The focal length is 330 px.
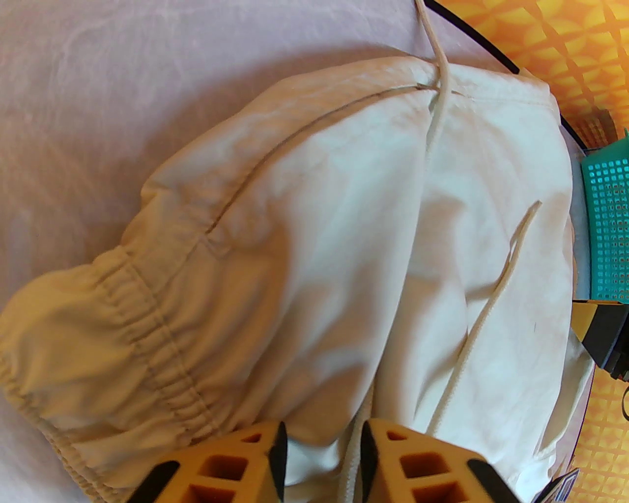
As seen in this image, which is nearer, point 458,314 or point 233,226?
point 233,226

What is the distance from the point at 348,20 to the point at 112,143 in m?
0.115

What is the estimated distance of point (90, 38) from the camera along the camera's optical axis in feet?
0.212

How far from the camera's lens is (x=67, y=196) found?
6.7cm

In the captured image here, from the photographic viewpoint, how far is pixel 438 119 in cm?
12.5

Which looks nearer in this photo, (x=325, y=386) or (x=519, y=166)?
(x=325, y=386)

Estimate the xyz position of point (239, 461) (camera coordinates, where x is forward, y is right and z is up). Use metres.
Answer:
(0.067, -0.018, -0.048)

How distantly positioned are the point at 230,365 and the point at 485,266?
0.123m

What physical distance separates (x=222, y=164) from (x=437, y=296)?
89 mm

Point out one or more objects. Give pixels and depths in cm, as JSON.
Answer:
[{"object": "shorts", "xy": [314, 221], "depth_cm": 9.0}]

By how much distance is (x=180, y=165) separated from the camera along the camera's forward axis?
0.078 metres

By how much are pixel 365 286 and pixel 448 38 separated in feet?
0.593

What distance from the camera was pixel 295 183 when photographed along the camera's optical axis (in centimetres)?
8.7

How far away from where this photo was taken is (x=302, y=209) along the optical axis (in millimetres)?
87

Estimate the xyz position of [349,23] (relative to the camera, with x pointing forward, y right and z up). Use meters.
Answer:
(0.118, 0.016, 0.108)

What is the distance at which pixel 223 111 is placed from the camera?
0.299 ft

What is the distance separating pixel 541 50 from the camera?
0.655 feet
